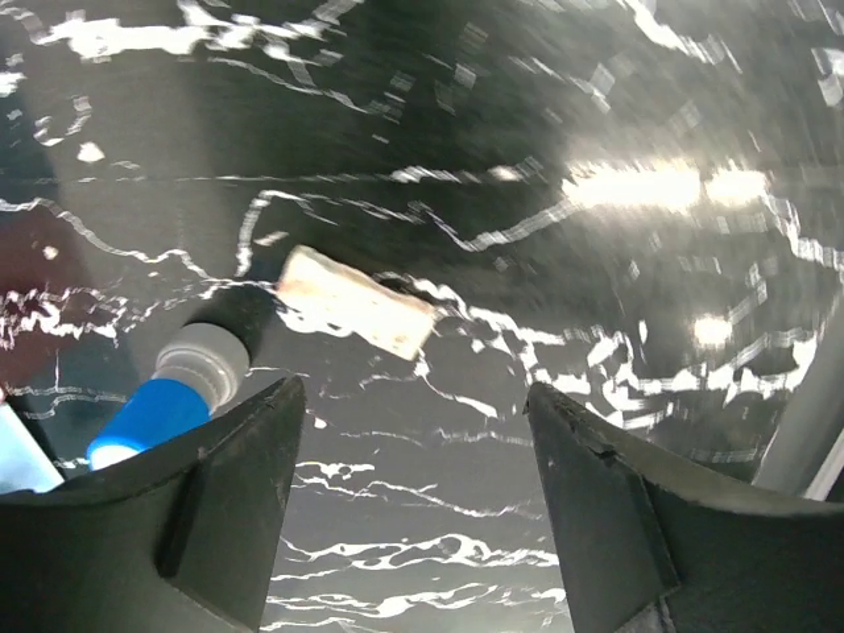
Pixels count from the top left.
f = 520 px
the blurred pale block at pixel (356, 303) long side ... 2.2 inches
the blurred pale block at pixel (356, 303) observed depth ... 7.3 inches
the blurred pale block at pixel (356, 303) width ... 0.8 inches
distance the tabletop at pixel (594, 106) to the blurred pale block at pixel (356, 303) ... 3.9 inches
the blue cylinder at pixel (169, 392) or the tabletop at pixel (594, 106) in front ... the tabletop
